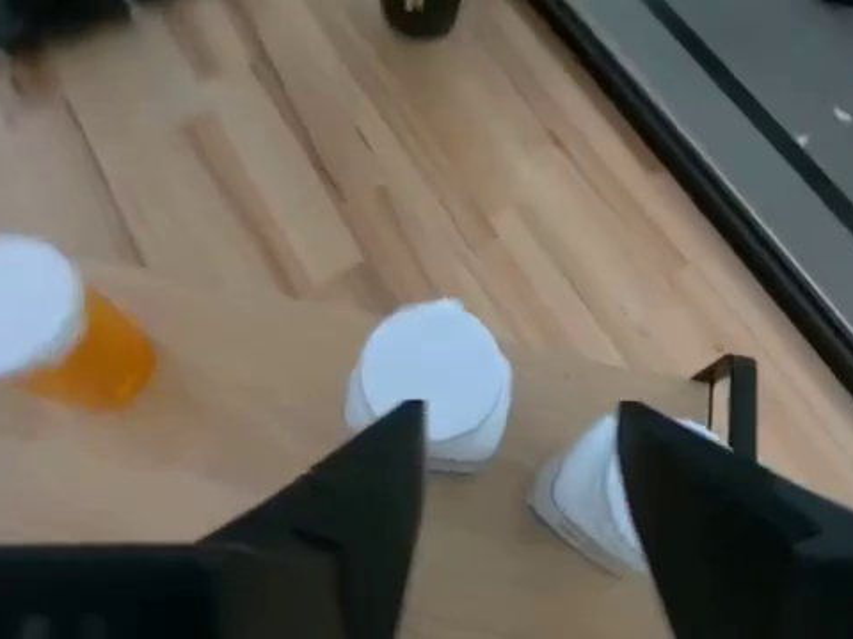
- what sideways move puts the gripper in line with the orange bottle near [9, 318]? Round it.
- 15cm left
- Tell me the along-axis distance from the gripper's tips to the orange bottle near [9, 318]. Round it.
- Roughly 6cm
